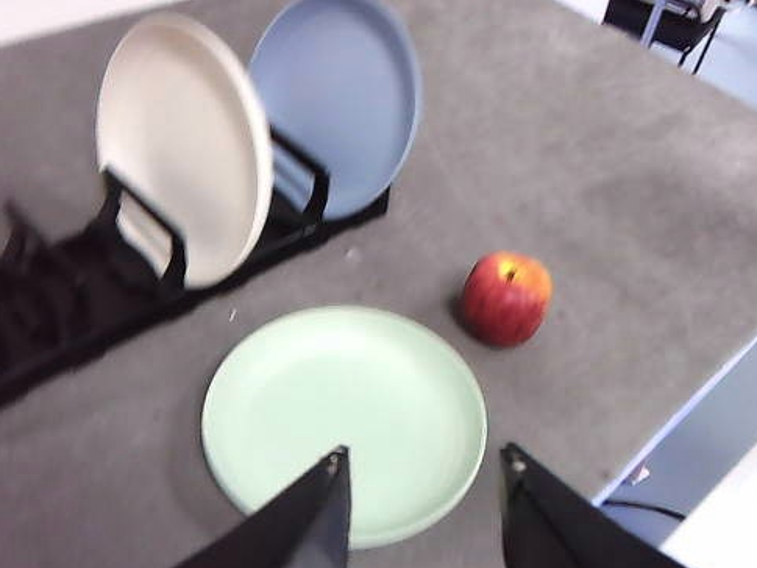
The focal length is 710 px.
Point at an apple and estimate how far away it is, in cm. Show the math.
Pixel: (506, 289)
Edges: (490, 344), (519, 255)
Span in the image = sqrt((519 - 490)^2 + (344 - 255)^2) = 94 px
Physical span: about 7.7 cm
Depth = focal length * physical span / span in the image = 710 * 7.7 / 94 = 58.2 cm
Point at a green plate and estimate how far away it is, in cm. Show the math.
Pixel: (358, 378)
Edges: (213, 377), (478, 465)
Span in the image = sqrt((478 - 213)^2 + (465 - 377)^2) = 279 px
Physical span: about 19.8 cm
Depth = focal length * physical span / span in the image = 710 * 19.8 / 279 = 50.4 cm
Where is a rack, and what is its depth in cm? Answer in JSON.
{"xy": [49, 308], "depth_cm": 52.1}
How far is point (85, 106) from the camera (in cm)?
71.7
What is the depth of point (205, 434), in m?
0.473
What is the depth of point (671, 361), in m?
0.615
